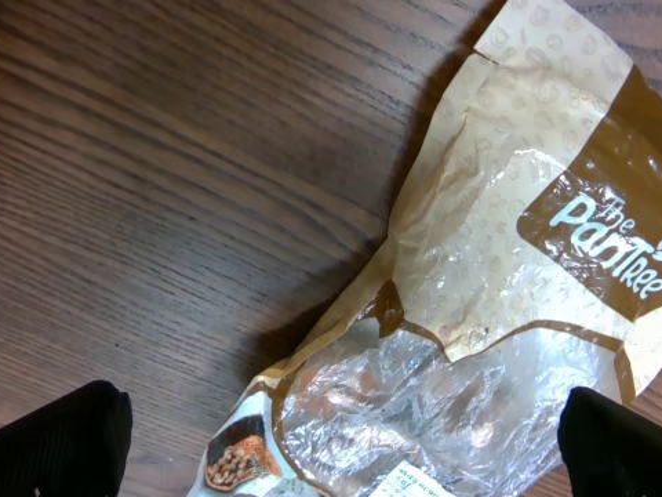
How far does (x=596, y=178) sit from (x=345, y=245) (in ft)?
0.289

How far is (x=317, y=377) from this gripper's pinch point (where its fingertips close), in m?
0.078

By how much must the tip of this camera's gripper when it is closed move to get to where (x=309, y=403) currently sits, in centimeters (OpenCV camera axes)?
(-0.9, 2.7, 8.0)

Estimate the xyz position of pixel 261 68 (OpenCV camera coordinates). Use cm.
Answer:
(-2.3, -6.0, 15.0)

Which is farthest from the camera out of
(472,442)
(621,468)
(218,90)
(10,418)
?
(10,418)

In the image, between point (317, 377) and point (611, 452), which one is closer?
point (611, 452)

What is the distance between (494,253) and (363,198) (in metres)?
0.052

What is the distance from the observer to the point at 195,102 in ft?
0.508

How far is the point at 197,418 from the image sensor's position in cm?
21.4

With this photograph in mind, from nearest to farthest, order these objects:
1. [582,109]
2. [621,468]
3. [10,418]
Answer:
[621,468], [582,109], [10,418]

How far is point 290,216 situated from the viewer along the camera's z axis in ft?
0.563

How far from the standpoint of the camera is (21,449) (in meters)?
0.067

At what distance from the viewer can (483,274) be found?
5.74 inches

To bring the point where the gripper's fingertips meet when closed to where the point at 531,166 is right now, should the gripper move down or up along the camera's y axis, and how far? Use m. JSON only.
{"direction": "up", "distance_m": 0.058}

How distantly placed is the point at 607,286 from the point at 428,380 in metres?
0.069

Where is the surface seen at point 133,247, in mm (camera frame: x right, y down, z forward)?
(-78, 0, 177)

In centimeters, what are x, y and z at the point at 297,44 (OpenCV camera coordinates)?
(-1.1, -6.7, 14.7)

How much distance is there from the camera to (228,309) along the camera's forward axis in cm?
18.9

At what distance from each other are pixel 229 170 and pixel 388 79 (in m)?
0.065

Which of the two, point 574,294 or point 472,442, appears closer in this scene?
point 574,294

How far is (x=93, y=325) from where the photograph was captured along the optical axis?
0.193m

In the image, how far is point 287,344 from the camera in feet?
0.643

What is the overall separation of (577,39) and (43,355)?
241 mm

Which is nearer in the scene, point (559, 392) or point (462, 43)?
point (462, 43)

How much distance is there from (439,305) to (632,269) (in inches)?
2.51

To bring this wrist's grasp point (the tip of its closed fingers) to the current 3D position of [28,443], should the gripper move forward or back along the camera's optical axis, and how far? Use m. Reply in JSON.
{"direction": "back", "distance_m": 0.026}

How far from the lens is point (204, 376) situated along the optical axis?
0.668ft
